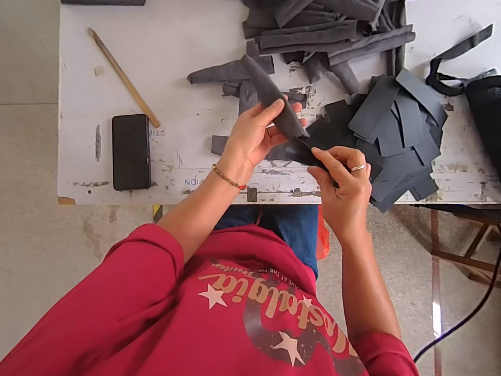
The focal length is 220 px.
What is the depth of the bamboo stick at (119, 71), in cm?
48.5
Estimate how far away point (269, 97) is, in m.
0.357
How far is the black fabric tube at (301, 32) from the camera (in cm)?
43.5
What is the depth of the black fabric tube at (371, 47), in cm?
45.8
